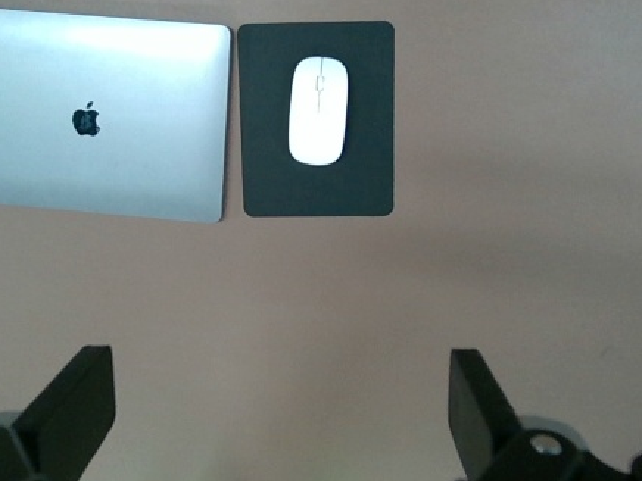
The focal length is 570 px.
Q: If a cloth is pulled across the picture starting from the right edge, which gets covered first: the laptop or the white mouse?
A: The white mouse
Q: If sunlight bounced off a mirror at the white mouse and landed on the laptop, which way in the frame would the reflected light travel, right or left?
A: Left
